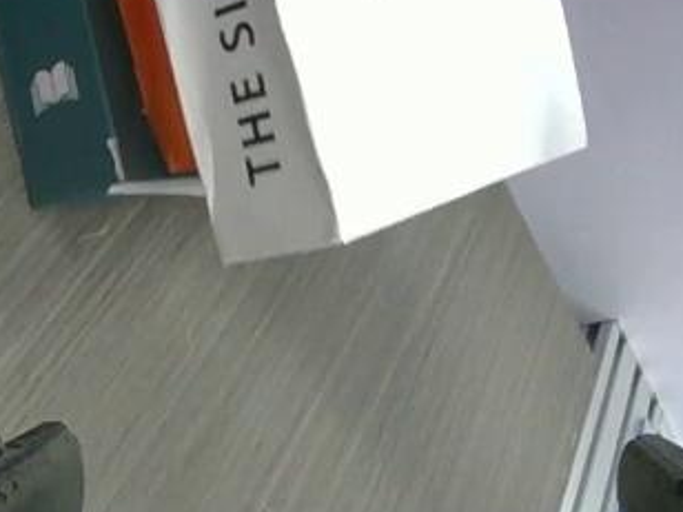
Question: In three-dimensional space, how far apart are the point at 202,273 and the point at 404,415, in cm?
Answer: roughly 12.6 cm

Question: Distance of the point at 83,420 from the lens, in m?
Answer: roughly 0.283 m

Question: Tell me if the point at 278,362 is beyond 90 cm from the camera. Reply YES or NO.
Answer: NO

